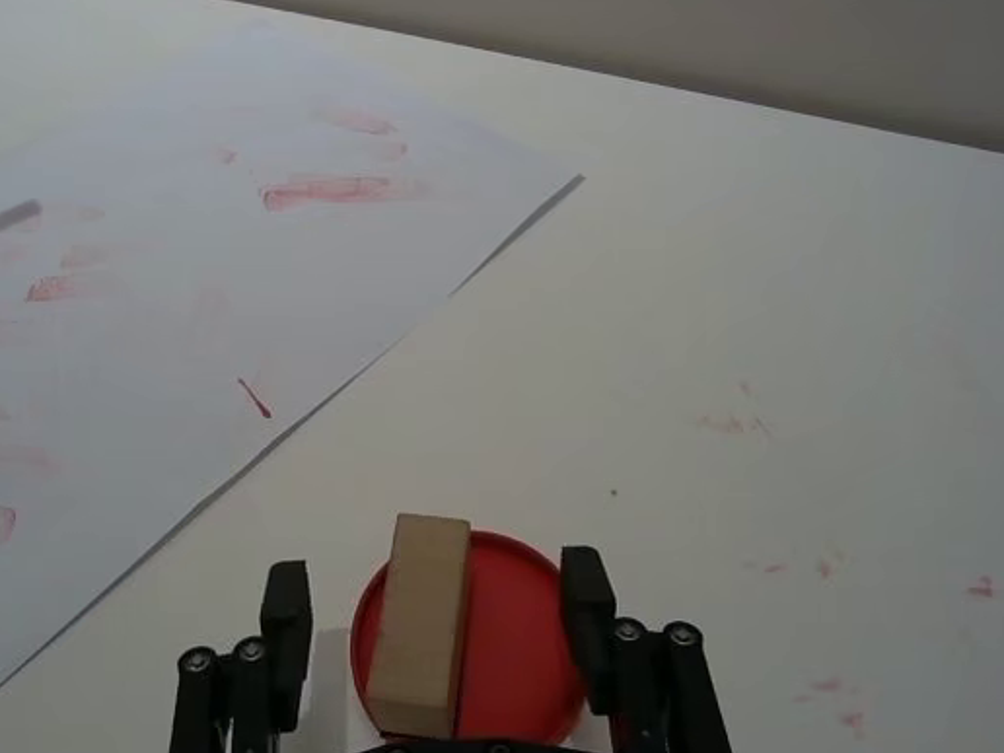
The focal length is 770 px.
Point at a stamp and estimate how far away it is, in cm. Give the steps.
Position in the image: (423, 625)
Opposite edges: (380, 620), (463, 631)
Size in the image = √((463 − 380)² + (631 − 620)²) = 84 px
Actual size ≈ 2.0 cm
Distance from the camera = focal length × actual size / size in the image = 770 × 2.0 / 84 = 18.3 cm
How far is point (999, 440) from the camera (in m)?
0.247
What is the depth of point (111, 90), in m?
0.372
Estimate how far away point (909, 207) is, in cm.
31.5
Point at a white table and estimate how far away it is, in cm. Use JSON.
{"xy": [769, 425], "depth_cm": 25.3}
